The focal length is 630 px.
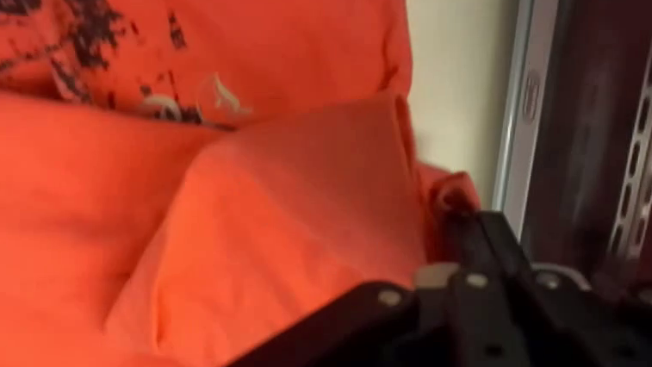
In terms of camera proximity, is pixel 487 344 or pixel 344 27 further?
pixel 344 27

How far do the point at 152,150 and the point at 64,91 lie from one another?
0.044 metres

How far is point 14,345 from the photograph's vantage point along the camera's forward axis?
302 millimetres

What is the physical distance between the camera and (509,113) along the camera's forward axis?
0.340m

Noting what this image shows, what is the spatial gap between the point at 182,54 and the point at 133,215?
7.8cm

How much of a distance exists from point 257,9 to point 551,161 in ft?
0.578

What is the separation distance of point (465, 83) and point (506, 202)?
74mm

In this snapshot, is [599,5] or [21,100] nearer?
[21,100]

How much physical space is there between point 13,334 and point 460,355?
265mm

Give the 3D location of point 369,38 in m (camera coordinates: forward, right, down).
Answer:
(0.328, 0.023, -0.076)

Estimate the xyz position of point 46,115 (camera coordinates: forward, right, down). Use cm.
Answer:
(26.6, -11.5, -2.8)

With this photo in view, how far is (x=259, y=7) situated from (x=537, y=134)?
15.6 cm

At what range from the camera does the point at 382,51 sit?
333 millimetres

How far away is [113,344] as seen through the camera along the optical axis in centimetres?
31.5

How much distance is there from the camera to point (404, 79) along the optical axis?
13.40 inches

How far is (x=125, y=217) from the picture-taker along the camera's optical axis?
29.4 centimetres

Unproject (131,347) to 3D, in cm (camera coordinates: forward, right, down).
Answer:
(30.5, -9.2, 7.8)

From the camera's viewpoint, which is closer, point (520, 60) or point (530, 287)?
point (530, 287)

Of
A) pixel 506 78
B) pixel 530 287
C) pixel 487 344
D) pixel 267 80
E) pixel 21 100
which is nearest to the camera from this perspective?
pixel 487 344

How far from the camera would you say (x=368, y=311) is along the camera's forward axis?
0.115 metres

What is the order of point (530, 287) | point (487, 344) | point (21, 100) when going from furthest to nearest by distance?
point (21, 100)
point (530, 287)
point (487, 344)

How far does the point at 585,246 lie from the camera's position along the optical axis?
15.11 inches

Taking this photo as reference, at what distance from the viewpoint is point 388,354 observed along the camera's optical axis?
4.66 inches
